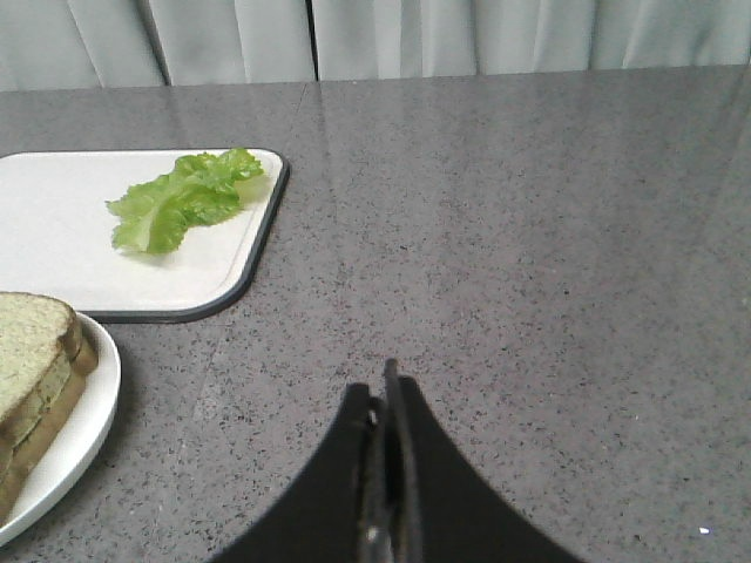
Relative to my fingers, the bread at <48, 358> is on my left.
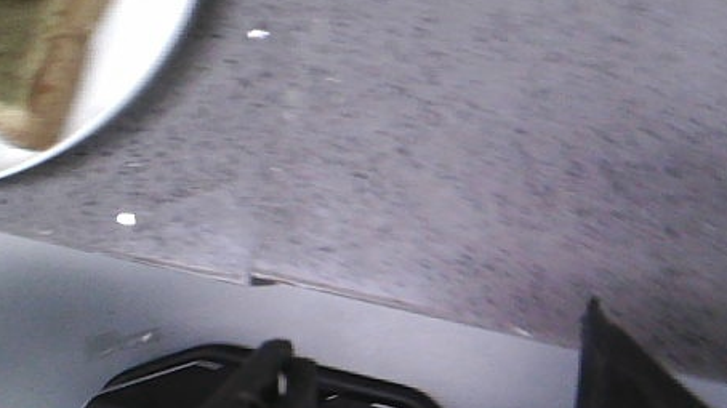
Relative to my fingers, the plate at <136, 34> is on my left.
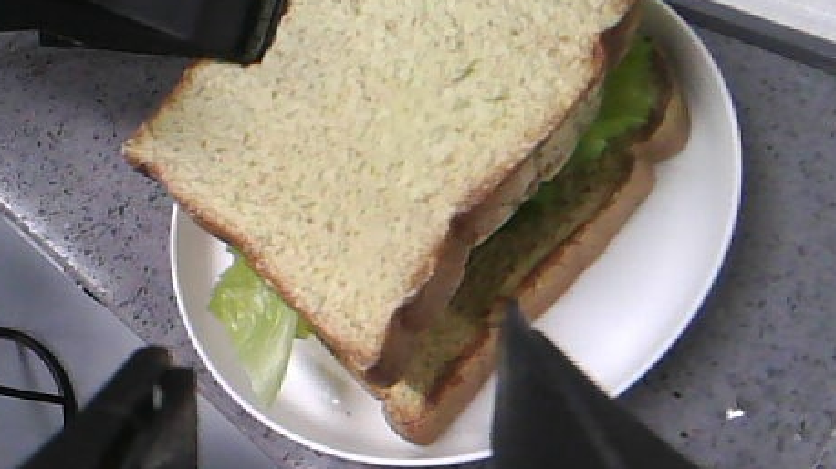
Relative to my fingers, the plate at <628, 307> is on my right.
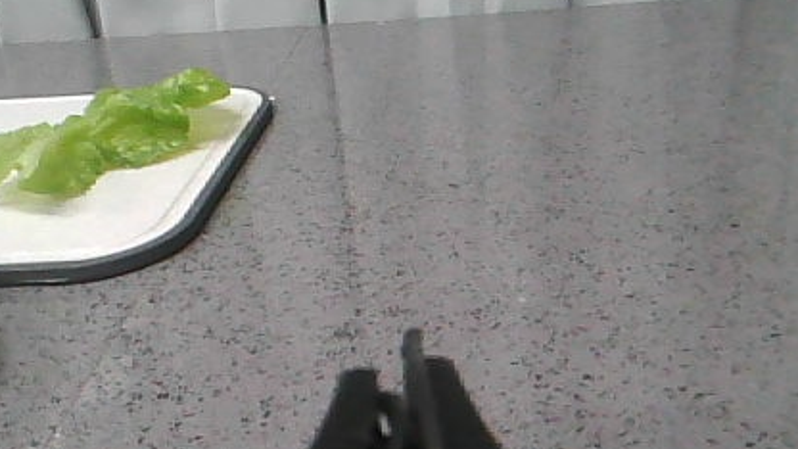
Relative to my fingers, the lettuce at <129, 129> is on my left.
